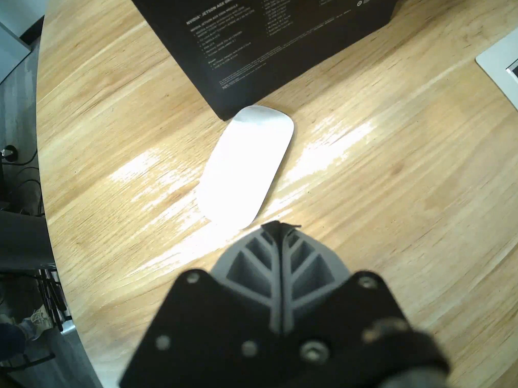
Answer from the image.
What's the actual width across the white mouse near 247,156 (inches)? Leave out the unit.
2.3
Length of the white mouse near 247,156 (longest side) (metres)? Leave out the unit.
0.111
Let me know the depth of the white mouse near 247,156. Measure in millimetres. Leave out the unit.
209
